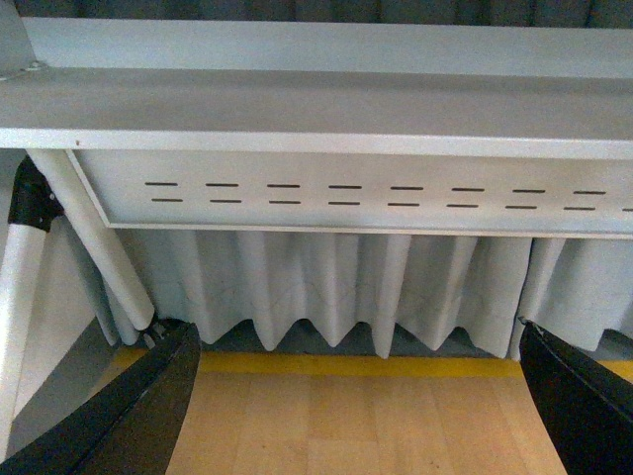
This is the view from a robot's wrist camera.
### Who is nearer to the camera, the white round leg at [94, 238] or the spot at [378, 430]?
The white round leg at [94, 238].

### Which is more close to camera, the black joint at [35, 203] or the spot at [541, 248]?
The black joint at [35, 203].

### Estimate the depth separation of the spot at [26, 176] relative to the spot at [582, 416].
~42.1 centimetres.

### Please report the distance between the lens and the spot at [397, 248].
~69.5 centimetres.

